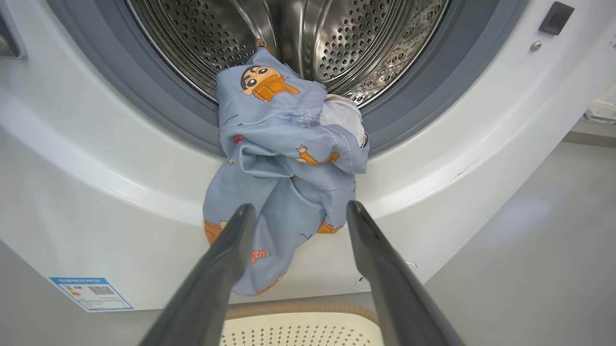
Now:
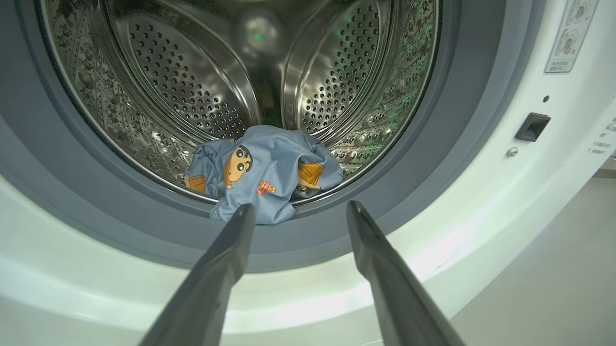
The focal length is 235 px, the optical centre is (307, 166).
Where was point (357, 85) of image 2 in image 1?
[376, 27]
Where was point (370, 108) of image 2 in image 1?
[390, 50]
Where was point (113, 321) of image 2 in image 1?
[158, 211]
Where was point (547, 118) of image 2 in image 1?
[571, 9]
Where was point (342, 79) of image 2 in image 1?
[361, 20]
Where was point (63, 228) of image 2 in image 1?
[118, 102]
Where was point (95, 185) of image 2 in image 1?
[145, 67]
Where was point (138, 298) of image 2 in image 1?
[180, 192]
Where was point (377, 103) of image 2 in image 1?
[397, 43]
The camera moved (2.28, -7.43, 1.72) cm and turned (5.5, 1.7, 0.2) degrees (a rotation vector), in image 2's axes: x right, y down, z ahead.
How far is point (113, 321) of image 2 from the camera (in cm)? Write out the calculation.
Match in image 1: (158, 211)
Lens distortion: too large to triangulate
Depth by eye ≈ 19.8 cm
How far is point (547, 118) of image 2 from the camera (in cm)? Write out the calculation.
Match in image 1: (571, 9)
Lens distortion: too large to triangulate
Depth by eye ≈ 17.2 cm
